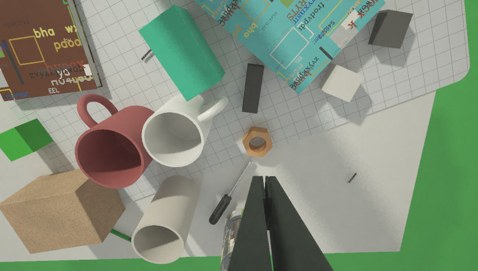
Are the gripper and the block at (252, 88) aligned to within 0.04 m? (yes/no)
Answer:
Yes.
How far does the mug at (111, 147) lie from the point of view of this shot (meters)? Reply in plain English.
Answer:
I'd estimate 0.362 m.
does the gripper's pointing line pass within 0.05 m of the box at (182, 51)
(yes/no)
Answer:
No.
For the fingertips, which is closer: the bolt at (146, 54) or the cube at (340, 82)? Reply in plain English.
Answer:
The cube.
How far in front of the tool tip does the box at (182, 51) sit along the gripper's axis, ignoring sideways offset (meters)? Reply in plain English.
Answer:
0.197 m more.
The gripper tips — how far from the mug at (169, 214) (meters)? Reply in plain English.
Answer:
Around 0.246 m to the mug at (169, 214).
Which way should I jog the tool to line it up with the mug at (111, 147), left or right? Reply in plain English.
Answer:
Should be left.
